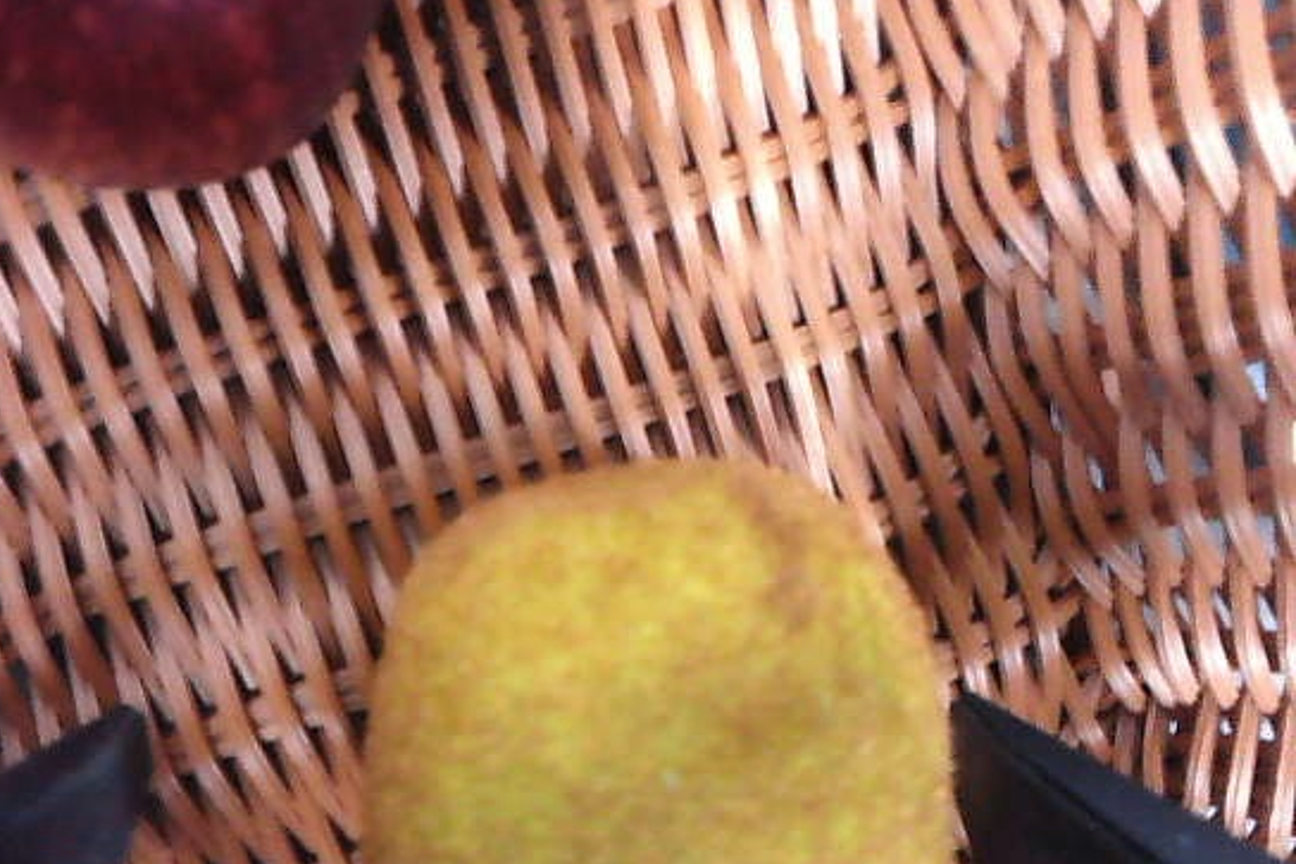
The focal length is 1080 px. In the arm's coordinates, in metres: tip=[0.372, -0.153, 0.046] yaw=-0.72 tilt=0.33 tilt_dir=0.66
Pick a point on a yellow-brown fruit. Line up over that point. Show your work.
Yellow-brown fruit: at (653, 753)
Going straight down, the gripper lands at: (560, 729)
Error right in the picture ≈ 0.005 m
Error up in the picture ≈ 0.007 m (measured in the arm's xy plane; from this camera angle, the point appears below the landing spot)
Picture right, in the arm's axes = (cos(yaw), sin(yaw)) = (cos(-0.72), sin(-0.72)) = (0.752, -0.659)
Picture up, in the arm's axes = (-sin(yaw), cos(yaw)) = (0.659, 0.752)
Move = error right × picture right + error up × picture up = 0.005 × (0.752, -0.659) + 0.007 × (0.659, 0.752) = (0.008, 0.002) m
Goal = tip + move = (0.372, -0.153) + (0.008, 0.002) = (0.380, -0.151) m
Distance to move = √(0.008² + 0.002²) = 0.008 m
Lined up to begin with (within 0.02 m)? 0.008 < 0.02, so yes
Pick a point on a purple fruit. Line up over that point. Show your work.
Purple fruit: at (103, 20)
Going straight down, the gripper lands at: (560, 729)
Error right in the picture ≈ -0.037 m
Error up in the picture ≈ 0.065 m
Picture right, in the arm's axes = (cos(yaw), sin(yaw)) = (cos(-0.72), sin(-0.72)) = (0.752, -0.659)
Picture up, in the arm's axes = (-sin(yaw), cos(yaw)) = (0.659, 0.752)
Move = error right × picture right + error up × picture up = -0.037 × (0.752, -0.659) + 0.065 × (0.659, 0.752) = (0.015, 0.073) m
Goal = tip + move = (0.372, -0.153) + (0.015, 0.073) = (0.387, -0.080) m
Distance to move = √(0.015² + 0.073²) = 0.075 m
Lined up to begin with (within 0.02 m)? 0.075 ≥ 0.02, so no
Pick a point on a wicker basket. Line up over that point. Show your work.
Wicker basket: at (608, 253)
Going straight down, the gripper lands at: (560, 729)
Error right in the picture ≈ 0.007 m
Error up in the picture ≈ 0.056 m
Picture right, in the arm's axes = (cos(yaw), sin(yaw)) = (cos(-0.72), sin(-0.72)) = (0.752, -0.659)
Picture up, in the arm's axes = (-sin(yaw), cos(yaw)) = (0.659, 0.752)
Move = error right × picture right + error up × picture up = 0.007 × (0.752, -0.659) + 0.056 × (0.659, 0.752) = (0.042, 0.037) m
Goal = tip + move = (0.372, -0.153) + (0.042, 0.037) = (0.414, -0.116) m
Distance to move = √(0.042² + 0.037²) = 0.056 m
Lined up to begin with (within 0.02 m)? 0.056 ≥ 0.02, so no
